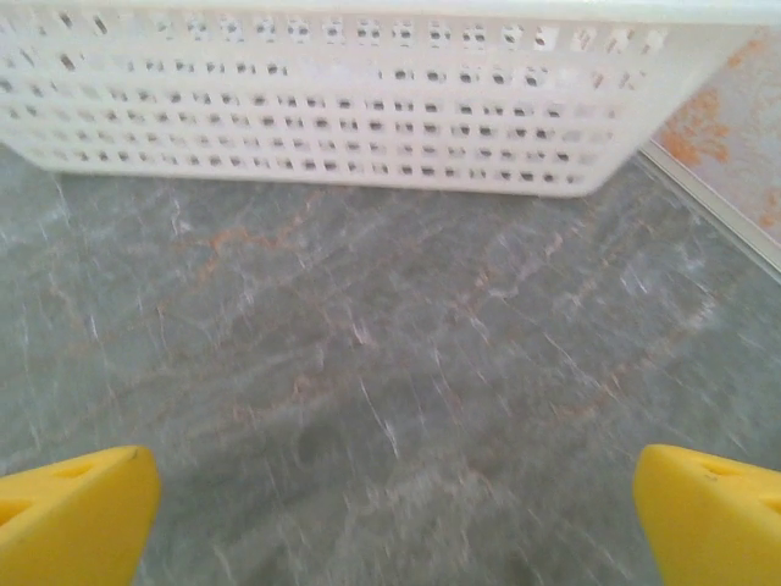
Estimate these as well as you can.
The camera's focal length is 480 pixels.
From the hand camera's perspective, the basket @ [316, 111] is offset from the gripper centerline by five centimetres up.
Measured against the claw, the basket @ [316, 111] lies left.
Projected onto the approach axis, the distance from the fingertips to the basket @ [316, 111] comes to twelve centimetres.
